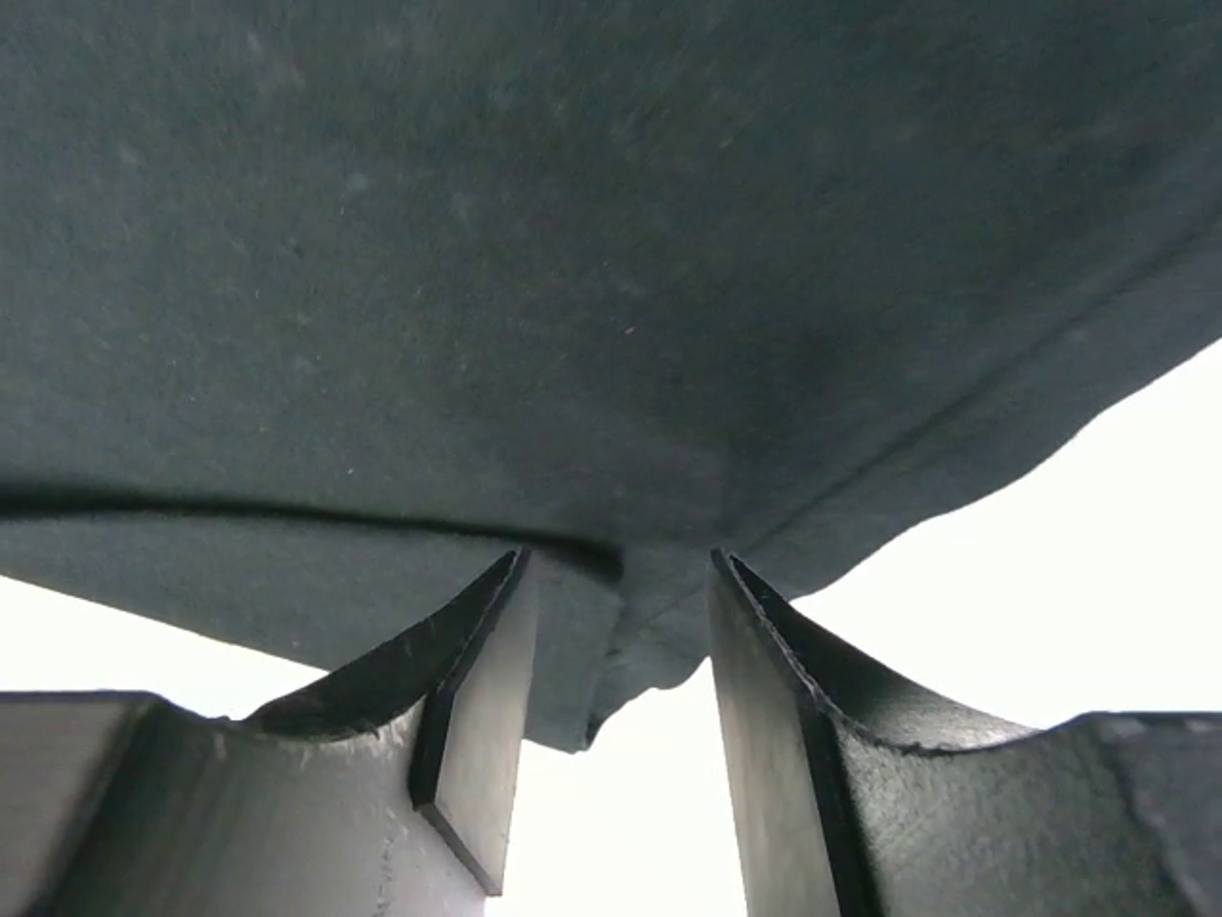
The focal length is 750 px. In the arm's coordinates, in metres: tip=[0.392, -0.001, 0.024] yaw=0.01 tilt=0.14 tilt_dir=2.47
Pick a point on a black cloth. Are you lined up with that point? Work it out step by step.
Black cloth: at (392, 291)
Where the gripper would land: (626, 508)
Offset right in the picture ≈ -0.039 m
Offset up in the picture ≈ 0.050 m
Picture right, in the arm's axes = (cos(yaw), sin(yaw)) = (cos(0.01), sin(0.01)) = (1.000, 0.010)
Picture up, in the arm's axes = (-sin(yaw), cos(yaw)) = (-0.010, 1.000)
Move = offset right · picture right + offset up · picture up = -0.039 · (1.000, 0.010) + 0.050 · (-0.010, 1.000) = (-0.040, 0.050) m
Target = tip + move = (0.392, -0.001) + (-0.040, 0.050) = (0.352, 0.049) m
Length of the move = √((-0.040)² + 0.050²) = 0.064 m
Lined up (within 0.02 m)? 0.064 ≥ 0.02, so no
